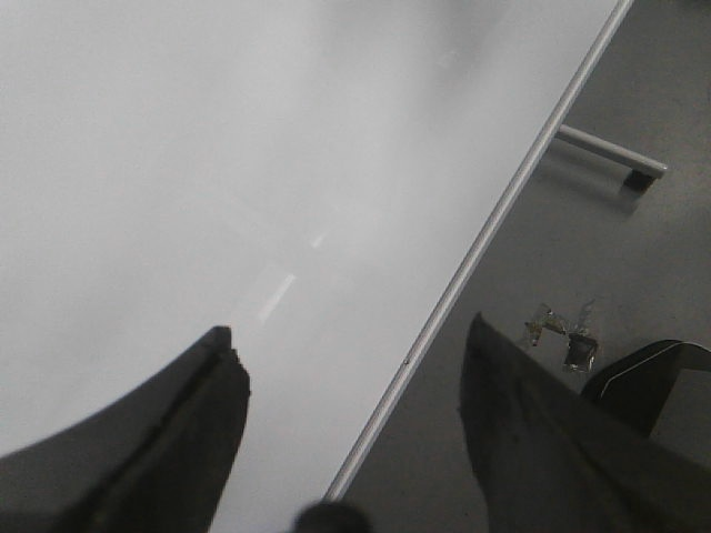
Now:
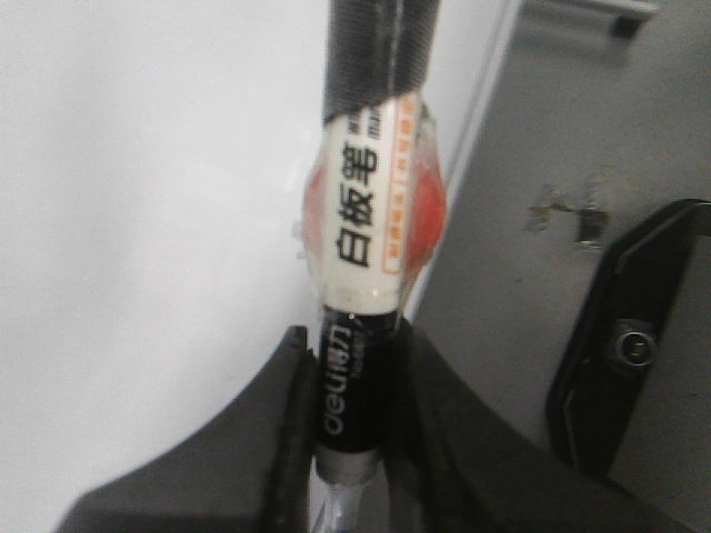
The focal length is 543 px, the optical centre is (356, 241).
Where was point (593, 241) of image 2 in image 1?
[580, 365]
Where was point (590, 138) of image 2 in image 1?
[590, 269]
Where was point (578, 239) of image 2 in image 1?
[566, 361]
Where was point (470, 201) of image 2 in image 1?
[472, 303]
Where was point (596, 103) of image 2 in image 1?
[599, 240]
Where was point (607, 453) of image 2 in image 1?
out of view
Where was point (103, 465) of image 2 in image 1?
hidden
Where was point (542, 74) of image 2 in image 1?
[555, 206]
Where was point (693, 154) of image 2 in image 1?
[683, 304]
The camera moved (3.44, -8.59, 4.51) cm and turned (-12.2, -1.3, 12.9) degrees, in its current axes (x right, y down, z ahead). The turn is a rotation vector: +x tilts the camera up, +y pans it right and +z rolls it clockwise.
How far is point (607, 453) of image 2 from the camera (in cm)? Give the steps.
Match in image 1: out of view, so can't triangulate
Estimated depth ≈ 78.1 cm
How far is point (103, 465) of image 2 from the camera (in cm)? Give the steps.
Match in image 1: hidden, so can't triangulate
Estimated depth ≈ 27.6 cm
